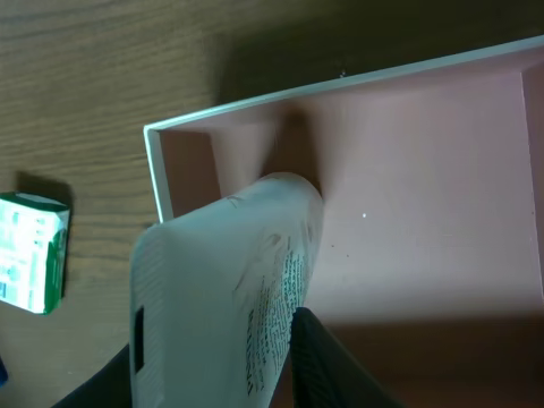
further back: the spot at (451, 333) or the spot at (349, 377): the spot at (451, 333)
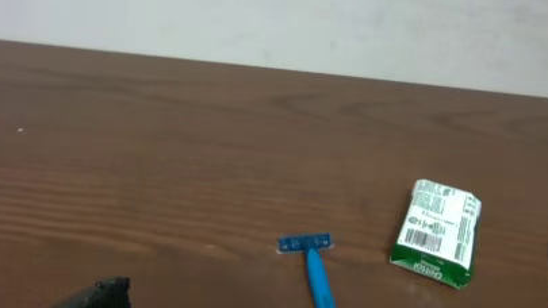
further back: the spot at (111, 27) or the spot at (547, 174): the spot at (111, 27)
